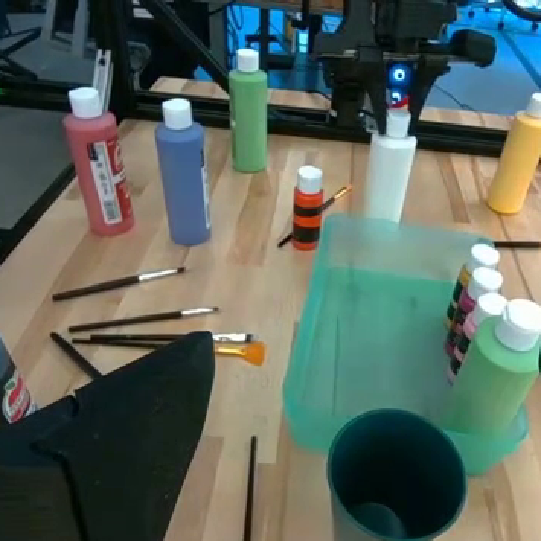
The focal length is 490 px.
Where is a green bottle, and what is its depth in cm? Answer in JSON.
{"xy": [246, 78], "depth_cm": 62.6}
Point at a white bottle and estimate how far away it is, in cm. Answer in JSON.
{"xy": [392, 145], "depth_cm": 53.2}
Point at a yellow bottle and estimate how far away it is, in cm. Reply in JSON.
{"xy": [531, 130], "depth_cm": 62.3}
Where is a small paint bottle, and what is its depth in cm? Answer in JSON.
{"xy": [307, 214], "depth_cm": 56.1}
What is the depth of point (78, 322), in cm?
47.5
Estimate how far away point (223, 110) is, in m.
0.843
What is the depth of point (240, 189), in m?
0.680
